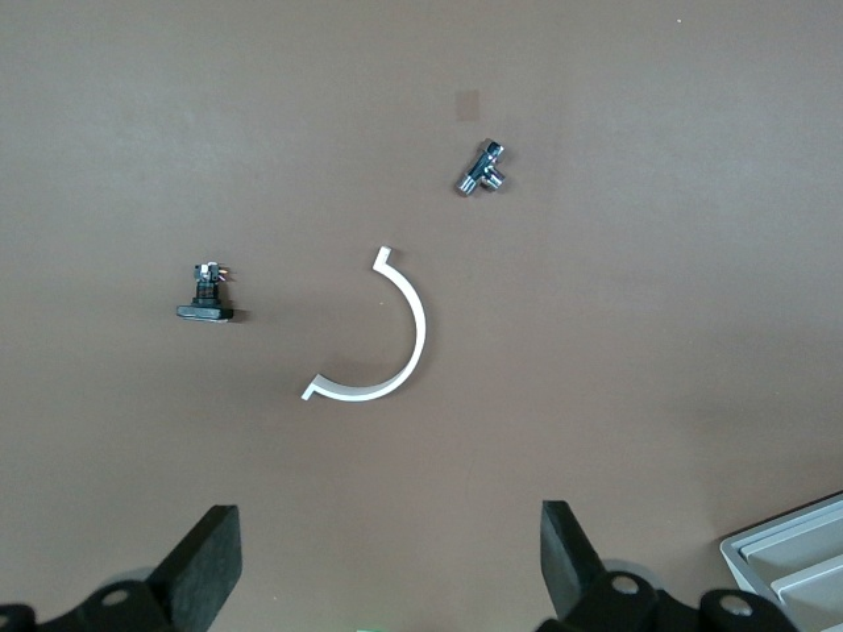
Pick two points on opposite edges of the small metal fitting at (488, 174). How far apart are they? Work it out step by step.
Physical span ≈ 3.3 cm
Endpoints: (474, 165), (502, 183)
Span in pixels = √((502 − 474)² + (183 − 165)²) = 33 px
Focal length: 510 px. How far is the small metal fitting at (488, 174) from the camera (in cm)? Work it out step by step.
Depth = focal length × physical span / span in pixels = 510 × 3.3 / 33 = 51.0 cm
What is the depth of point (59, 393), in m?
0.620
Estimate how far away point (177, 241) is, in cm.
57.1
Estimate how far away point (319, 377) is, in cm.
57.9
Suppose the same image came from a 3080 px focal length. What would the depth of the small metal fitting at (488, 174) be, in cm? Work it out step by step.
Depth = focal length × physical span / span in pixels = 3080 × 3.3 / 33 = 308.0 cm
